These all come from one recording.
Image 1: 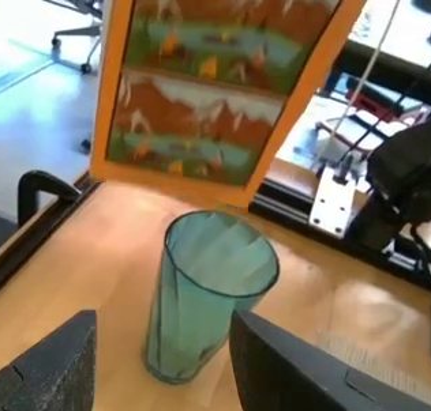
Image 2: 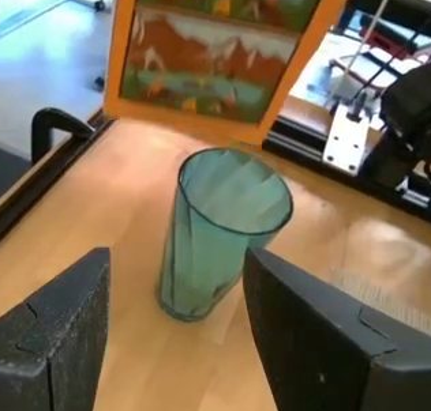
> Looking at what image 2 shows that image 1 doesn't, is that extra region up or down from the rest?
down
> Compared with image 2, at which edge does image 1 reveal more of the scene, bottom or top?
top
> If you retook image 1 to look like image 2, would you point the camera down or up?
down
